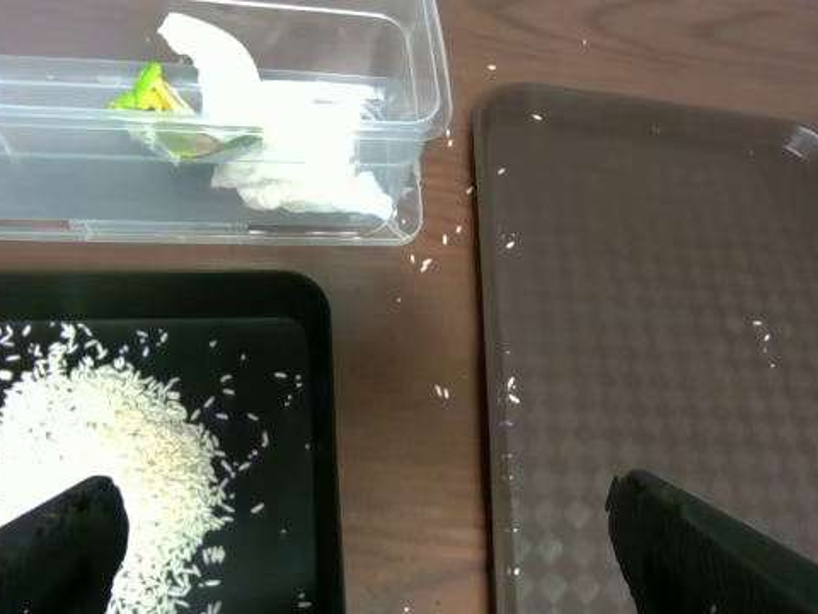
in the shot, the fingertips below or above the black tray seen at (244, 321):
Below
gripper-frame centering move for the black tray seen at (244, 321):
Left: 6.9cm, down: 7.7cm
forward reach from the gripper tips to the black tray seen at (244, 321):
21.4cm
